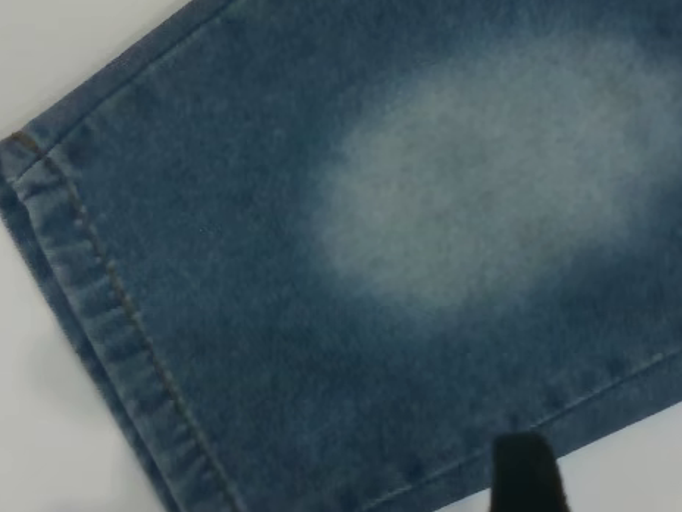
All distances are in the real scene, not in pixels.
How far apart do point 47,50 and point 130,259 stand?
0.067 m

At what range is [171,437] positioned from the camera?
28.3 centimetres

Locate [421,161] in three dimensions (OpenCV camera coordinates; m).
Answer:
(0.026, -0.031, 0.295)

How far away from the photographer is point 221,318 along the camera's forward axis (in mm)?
283

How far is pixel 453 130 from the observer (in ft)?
0.960

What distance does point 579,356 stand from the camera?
0.307m

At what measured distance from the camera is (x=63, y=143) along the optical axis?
0.901ft

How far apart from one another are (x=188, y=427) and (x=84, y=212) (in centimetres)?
7.3

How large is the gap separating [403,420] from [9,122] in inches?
5.98

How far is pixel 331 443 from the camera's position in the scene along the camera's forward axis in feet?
0.951

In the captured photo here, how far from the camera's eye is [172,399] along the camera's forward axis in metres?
0.282

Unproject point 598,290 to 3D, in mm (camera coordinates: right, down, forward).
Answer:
(90, 12, 308)

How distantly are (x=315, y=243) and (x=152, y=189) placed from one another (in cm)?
5.3

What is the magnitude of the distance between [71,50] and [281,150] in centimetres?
6.8

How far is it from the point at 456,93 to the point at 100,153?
112 millimetres

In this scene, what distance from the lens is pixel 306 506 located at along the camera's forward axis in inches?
11.39

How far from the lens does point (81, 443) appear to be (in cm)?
28.3

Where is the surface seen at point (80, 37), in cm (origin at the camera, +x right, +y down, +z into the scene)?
(-7.8, -6.5, 28.2)
